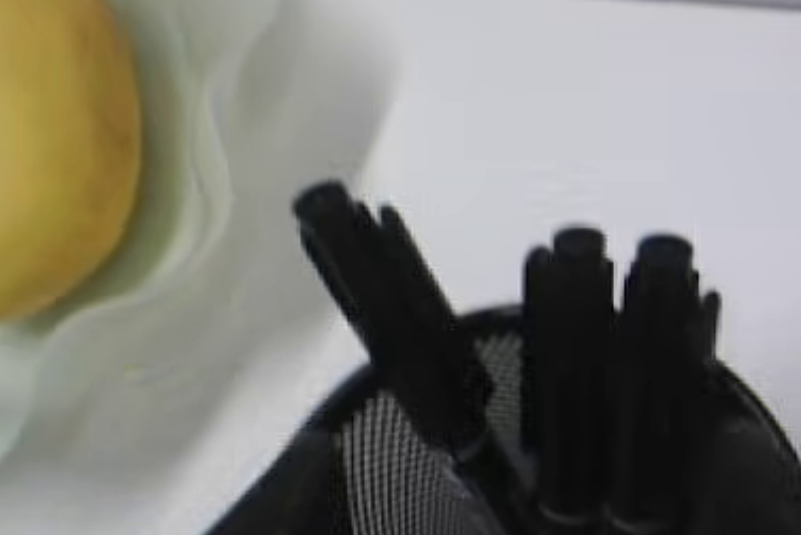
(1) If we only count the gripper's forward direction, how far is the mango at pixel column 18, row 137 from the fingertips?
a: 6.9 in
b: 2.0 in
c: 3.1 in
d: 4.6 in
Solution: a
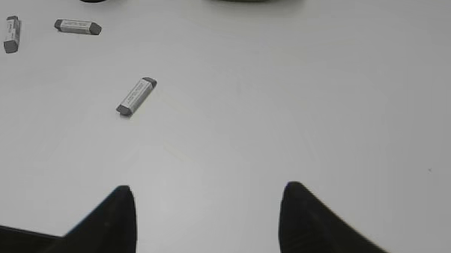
(2) If we only count the gripper's forward direction, how far is the eraser at pixel column 137, row 95 from the fingertips?
a: 7.1 in
b: 23.7 in
c: 13.0 in
Solution: c
